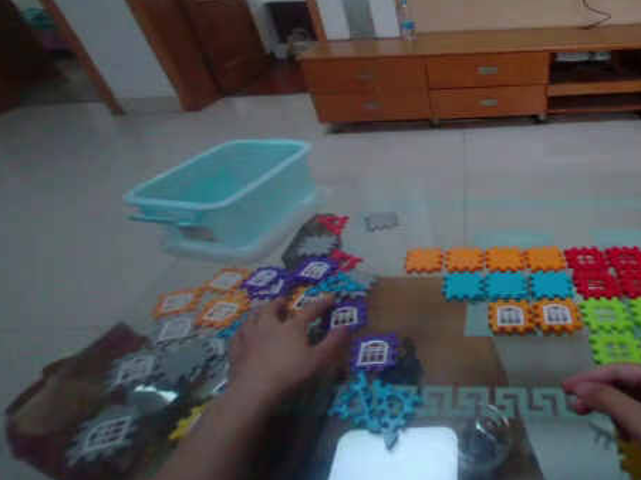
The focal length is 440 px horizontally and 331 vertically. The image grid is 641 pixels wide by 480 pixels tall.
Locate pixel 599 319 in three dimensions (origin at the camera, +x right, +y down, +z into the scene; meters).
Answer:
(0.314, 0.131, 0.481)

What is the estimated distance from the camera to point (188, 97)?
9.359 ft

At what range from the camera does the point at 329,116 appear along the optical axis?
2.13 meters

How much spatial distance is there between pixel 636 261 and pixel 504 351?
28.6 centimetres

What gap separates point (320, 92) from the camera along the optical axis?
202.2 centimetres

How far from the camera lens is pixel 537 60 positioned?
1462 mm

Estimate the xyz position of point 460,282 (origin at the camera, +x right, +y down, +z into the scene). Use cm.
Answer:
(17.9, 7.8, 58.5)

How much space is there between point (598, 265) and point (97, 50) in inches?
111.22

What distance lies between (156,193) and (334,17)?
5.805 ft

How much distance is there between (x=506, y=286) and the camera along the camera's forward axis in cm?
56.1

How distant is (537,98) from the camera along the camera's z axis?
160.7cm

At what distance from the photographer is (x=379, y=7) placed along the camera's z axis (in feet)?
5.83

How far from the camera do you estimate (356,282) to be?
2.137ft

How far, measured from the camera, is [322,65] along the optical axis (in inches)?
74.79

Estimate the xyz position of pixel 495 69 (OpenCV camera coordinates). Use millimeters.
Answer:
(666, -892, 1552)
